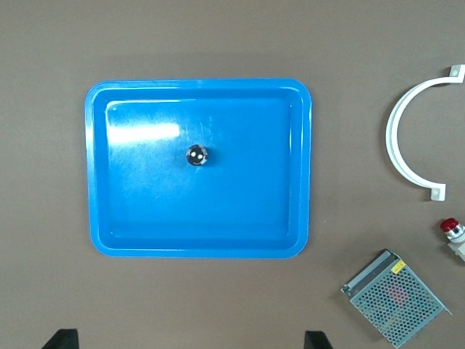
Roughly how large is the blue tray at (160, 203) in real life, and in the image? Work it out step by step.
Physical span ≈ 33.6 cm
Edge pixels: (87, 168), (309, 168)
Span in pixels = 309 − 87 = 222 px
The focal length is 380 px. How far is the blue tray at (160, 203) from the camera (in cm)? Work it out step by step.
Depth = focal length × physical span ÷ span in pixels = 380 × 33.6 ÷ 222 = 57.5 cm
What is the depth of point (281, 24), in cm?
56.6
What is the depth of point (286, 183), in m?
0.597
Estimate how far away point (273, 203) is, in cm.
60.2
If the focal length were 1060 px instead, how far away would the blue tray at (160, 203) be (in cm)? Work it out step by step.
Depth = focal length × physical span ÷ span in pixels = 1060 × 33.6 ÷ 222 = 160.4 cm
